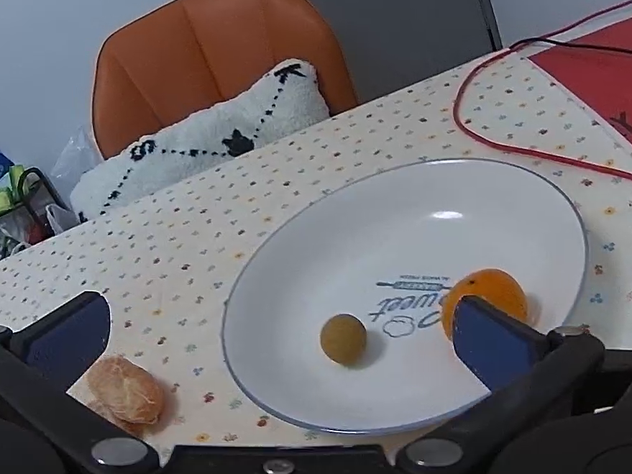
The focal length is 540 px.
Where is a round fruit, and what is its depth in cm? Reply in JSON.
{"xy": [344, 335], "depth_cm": 27.4}
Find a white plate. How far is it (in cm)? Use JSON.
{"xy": [377, 251], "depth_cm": 35.1}
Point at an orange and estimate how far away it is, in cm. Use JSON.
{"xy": [497, 283], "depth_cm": 23.7}
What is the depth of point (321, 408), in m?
0.249
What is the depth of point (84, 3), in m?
1.817
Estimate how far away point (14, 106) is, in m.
1.965
